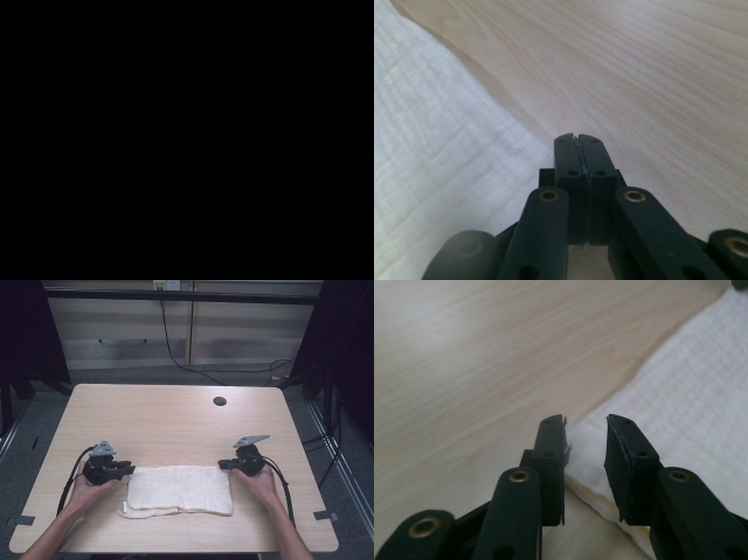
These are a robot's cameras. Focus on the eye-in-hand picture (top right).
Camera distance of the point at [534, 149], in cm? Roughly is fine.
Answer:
approximately 13 centimetres
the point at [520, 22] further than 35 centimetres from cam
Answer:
nope
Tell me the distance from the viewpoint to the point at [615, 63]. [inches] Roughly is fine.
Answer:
approximately 6 inches
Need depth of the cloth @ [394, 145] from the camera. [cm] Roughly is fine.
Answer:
approximately 14 centimetres
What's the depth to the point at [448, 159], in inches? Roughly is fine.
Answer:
approximately 5 inches
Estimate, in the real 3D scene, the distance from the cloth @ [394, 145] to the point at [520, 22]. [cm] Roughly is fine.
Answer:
approximately 12 centimetres
